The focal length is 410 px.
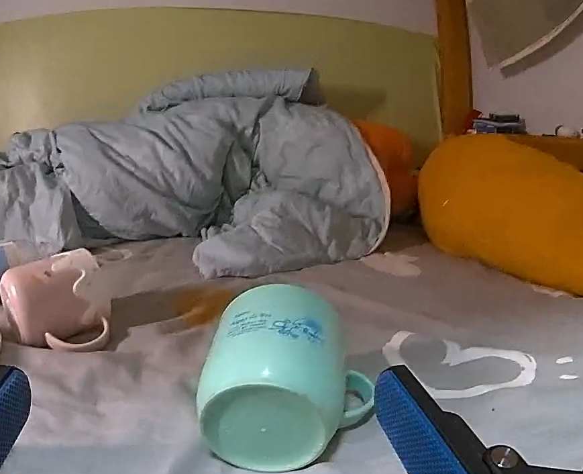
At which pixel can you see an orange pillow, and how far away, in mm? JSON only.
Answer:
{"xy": [533, 215], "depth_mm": 567}

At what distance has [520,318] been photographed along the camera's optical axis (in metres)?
0.42

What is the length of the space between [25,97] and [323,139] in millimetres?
744

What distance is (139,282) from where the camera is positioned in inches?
19.60

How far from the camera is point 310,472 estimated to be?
20.4cm

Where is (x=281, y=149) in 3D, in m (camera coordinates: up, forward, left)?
(0.173, 0.807, 0.017)

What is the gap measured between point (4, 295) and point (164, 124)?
1.596 feet

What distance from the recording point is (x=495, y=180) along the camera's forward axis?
63.6 centimetres

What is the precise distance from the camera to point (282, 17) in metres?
1.01

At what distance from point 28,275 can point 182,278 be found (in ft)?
0.76

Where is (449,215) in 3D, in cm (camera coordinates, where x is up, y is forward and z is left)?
(3.9, 70.6, -28.8)

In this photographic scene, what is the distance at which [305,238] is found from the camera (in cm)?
63.5

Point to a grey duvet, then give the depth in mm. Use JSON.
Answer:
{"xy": [170, 170], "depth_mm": 692}

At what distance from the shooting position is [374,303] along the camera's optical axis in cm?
46.7

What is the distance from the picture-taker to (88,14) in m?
0.85

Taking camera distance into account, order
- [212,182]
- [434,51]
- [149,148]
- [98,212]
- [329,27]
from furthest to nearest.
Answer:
[434,51] > [329,27] > [212,182] > [149,148] > [98,212]

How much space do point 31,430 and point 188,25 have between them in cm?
100.0

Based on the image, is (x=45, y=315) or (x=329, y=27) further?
(x=329, y=27)

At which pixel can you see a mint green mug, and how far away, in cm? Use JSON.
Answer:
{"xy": [270, 376], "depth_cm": 19.3}
